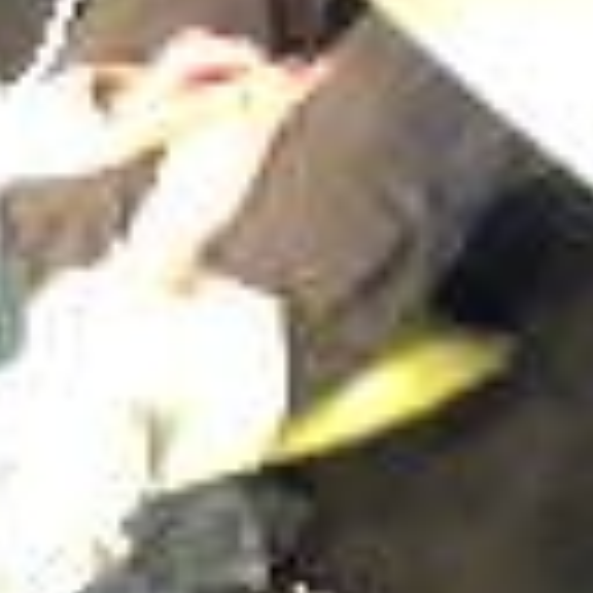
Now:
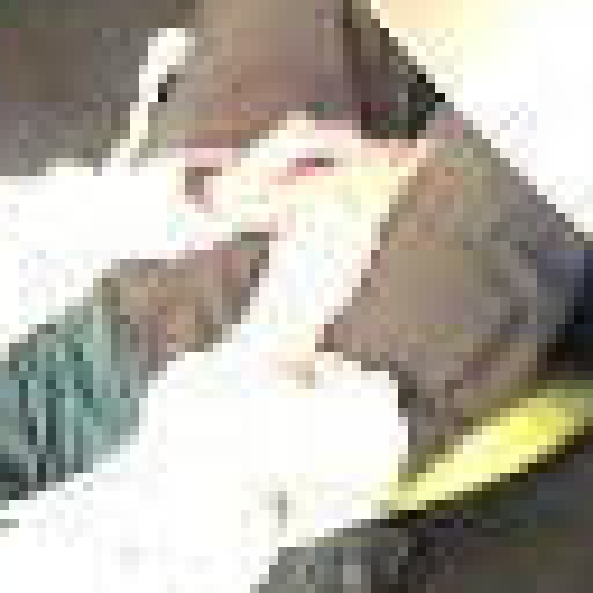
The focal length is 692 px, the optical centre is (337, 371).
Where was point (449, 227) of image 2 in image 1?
[343, 145]
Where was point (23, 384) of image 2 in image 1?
out of view
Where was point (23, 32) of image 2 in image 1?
out of view
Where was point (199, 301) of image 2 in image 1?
[88, 217]
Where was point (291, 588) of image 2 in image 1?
[177, 540]
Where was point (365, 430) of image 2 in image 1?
[243, 350]
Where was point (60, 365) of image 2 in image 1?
out of view
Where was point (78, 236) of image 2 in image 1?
out of view
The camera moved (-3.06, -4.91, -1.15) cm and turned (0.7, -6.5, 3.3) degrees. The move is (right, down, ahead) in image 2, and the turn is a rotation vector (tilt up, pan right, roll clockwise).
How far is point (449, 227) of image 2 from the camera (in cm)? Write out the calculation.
Match in image 1: (343, 145)
Lens distortion: too large to triangulate
Depth ≈ 40.7 cm
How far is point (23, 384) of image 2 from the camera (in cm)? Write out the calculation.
Match in image 1: out of view, so can't triangulate
Depth ≈ 58.8 cm
